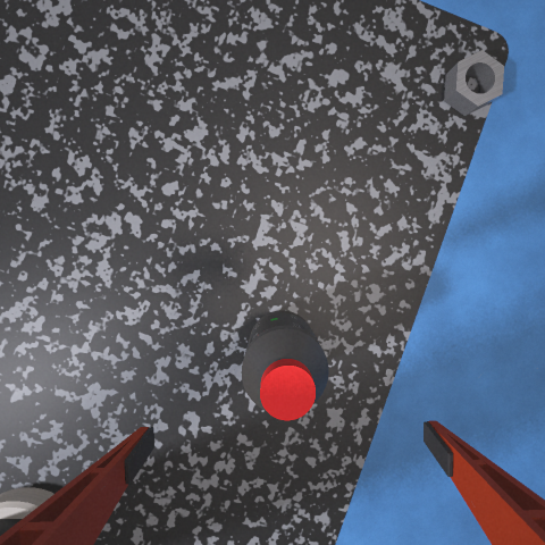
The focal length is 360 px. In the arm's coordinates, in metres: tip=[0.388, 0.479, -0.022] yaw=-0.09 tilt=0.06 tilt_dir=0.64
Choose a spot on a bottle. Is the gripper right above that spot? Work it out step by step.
Bottle: pixel (284, 366)
Going straight down, the gripper lands at: (284, 382)
Gap right in the picture ≈ 0.000 m
Gap up in the picture ≈ 0.009 m
Picture right, in the arm's axes = (cos(yaw), sin(yaw)) = (cos(-0.09), sin(-0.09)) = (0.996, -0.090)
Picture up, in the arm's axes = (-sin(yaw), cos(yaw)) = (0.090, 0.996)
Move = gap right × picture right + gap up × picture up = 0.000 × (0.996, -0.090) + 0.009 × (0.090, 0.996) = (0.001, 0.009) m
New position = tip + move = (0.388, 0.479) + (0.001, 0.009) = (0.389, 0.488) m
Distance to move = √(0.001² + 0.009²) = 0.009 m
Lined up (within 0.02 m)? 0.009 < 0.02, so yes
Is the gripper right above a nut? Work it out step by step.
Nut: pixel (484, 76)
Going straight down, the gripper lands at: (284, 382)
Gap right in the picture ≈ 0.173 m
Gap up in the picture ≈ 0.215 m
Picture right, in the arm's axes = (cos(yaw), sin(yaw)) = (cos(-0.09), sin(-0.09)) = (0.996, -0.090)
Picture up, in the arm's axes = (-sin(yaw), cos(yaw)) = (0.090, 0.996)
Move = gap right × picture right + gap up × picture up = 0.173 × (0.996, -0.090) + 0.215 × (0.090, 0.996) = (0.192, 0.199) m
New position = tip + move = (0.388, 0.479) + (0.192, 0.199) = (0.580, 0.678) m
Distance to move = √(0.192² + 0.199²) = 0.277 m
Lined up (within 0.02 m)? 0.277 ≥ 0.02, so no
